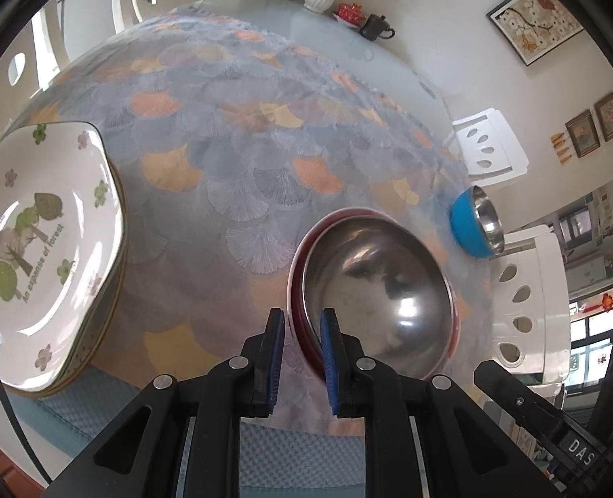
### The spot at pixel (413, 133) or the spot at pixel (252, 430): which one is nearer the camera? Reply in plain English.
The spot at pixel (252, 430) is closer to the camera.

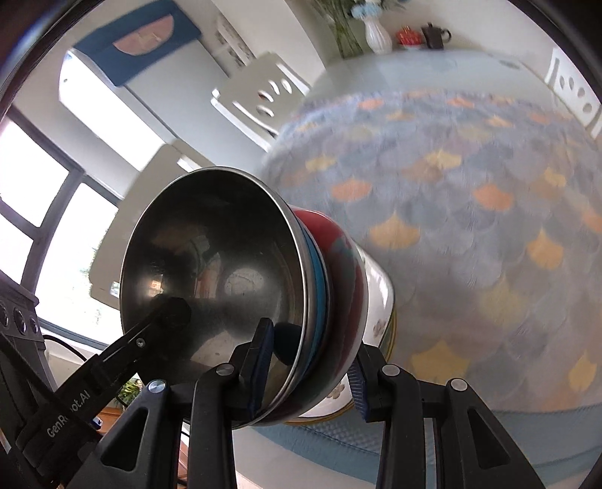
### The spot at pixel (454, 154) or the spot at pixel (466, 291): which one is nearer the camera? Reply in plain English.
The spot at pixel (466, 291) is closer to the camera.

